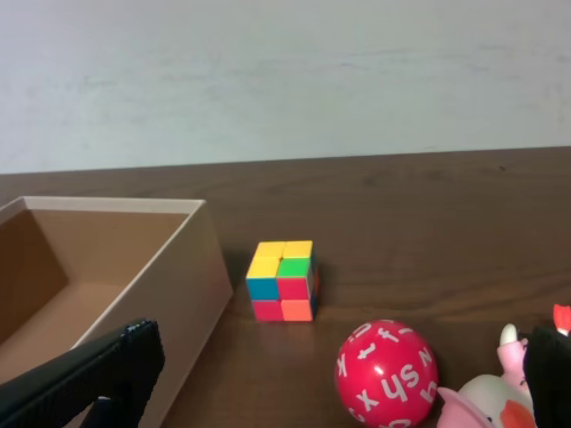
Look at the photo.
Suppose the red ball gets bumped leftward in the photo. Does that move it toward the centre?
Yes.
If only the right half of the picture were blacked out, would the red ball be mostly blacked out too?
Yes.
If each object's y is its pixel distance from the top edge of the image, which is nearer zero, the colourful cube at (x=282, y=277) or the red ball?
The colourful cube.
